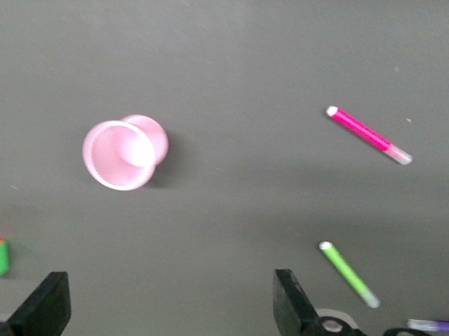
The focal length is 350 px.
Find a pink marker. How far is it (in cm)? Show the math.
Pixel: (334, 113)
Edge pixels: (328, 108), (410, 162)
Size in the image = √((410 − 328)² + (162 − 108)²) = 98 px
Physical size ≈ 13.9 cm
Distance = focal length × physical size ÷ size in the image = 350 × 13.9 ÷ 98 = 49.6 cm
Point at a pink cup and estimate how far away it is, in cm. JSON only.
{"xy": [124, 149], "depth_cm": 53.6}
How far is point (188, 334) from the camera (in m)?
0.609
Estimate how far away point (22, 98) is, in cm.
54.3
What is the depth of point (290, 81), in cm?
48.3
